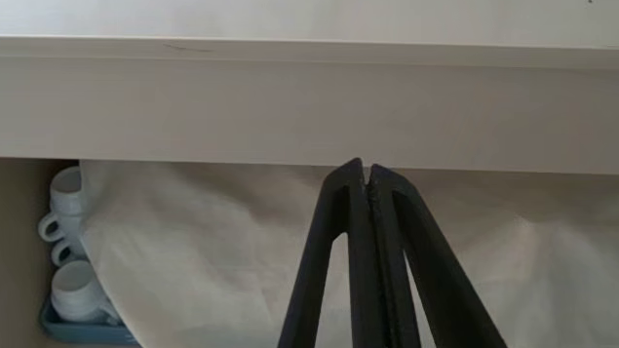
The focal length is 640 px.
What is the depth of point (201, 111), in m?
0.425
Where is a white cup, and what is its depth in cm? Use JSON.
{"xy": [79, 297], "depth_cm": 77.0}
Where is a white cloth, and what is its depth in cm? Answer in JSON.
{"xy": [577, 246], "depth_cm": 65.4}
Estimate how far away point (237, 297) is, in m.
0.720
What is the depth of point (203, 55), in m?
0.391
